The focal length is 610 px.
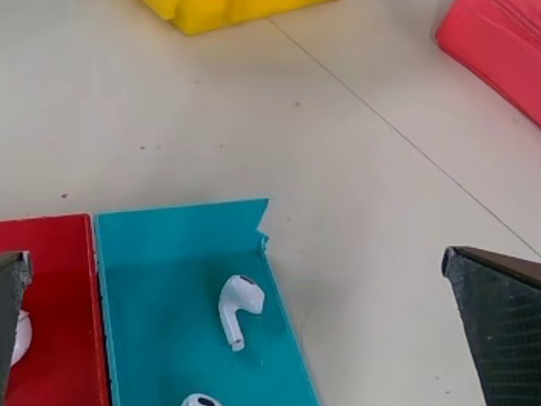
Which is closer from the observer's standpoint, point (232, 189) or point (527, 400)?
point (527, 400)

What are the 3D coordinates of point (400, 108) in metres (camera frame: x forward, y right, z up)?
(0.387, 0.079, 0.058)

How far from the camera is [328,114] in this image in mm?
370

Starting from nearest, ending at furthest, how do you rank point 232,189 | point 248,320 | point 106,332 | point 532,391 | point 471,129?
point 532,391 → point 106,332 → point 248,320 → point 232,189 → point 471,129

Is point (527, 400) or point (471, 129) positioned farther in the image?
point (471, 129)

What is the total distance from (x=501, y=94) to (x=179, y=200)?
23.8cm

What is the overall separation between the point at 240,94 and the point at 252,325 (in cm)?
16.9

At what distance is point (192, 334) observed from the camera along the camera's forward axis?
9.40 inches

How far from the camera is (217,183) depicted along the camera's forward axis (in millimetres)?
310

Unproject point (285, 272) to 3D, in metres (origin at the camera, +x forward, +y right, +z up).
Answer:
(0.274, 0.006, -0.032)

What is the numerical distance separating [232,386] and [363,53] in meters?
0.276

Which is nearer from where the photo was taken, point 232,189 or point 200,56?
point 232,189

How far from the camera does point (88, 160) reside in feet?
1.004

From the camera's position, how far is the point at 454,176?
13.65 inches

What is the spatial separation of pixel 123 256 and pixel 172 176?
2.68 inches

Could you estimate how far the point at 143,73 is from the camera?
369 millimetres

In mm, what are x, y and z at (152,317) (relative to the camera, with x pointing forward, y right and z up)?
(241, -48, -46)

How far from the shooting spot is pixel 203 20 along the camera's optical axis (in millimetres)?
398

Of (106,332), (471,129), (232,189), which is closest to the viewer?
(106,332)

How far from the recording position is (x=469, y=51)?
16.88 inches

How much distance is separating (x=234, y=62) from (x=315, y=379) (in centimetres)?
22.6

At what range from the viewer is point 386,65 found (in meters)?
0.421

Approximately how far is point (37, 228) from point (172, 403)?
0.084 meters
